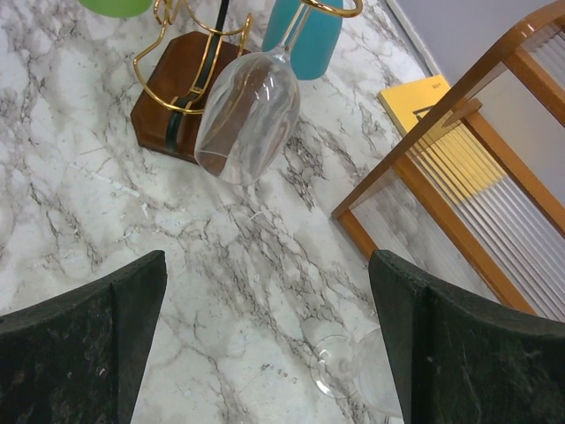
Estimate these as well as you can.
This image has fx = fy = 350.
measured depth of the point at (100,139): 17.1 inches
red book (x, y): No red book visible
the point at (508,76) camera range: 21.5 inches
